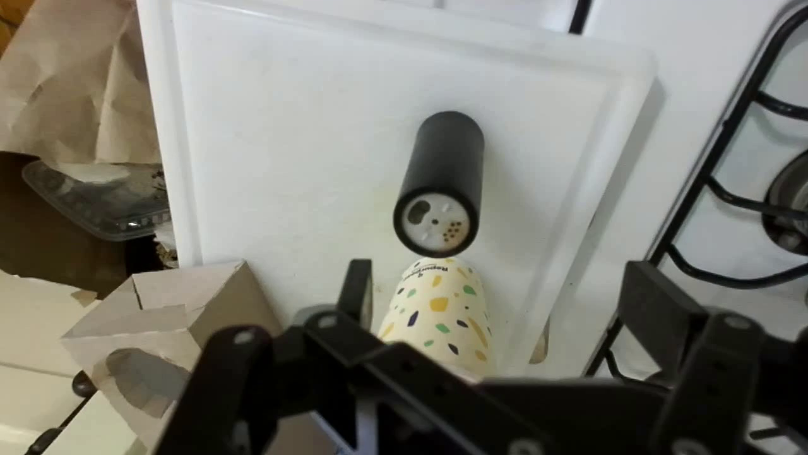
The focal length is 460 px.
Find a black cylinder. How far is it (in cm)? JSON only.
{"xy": [436, 213], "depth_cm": 20.0}
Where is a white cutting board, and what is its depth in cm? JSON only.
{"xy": [298, 92], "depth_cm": 27.5}
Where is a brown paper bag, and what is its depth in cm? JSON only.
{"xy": [77, 117], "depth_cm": 46.0}
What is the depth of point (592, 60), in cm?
24.4
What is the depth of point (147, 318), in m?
0.311
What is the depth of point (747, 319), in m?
0.116
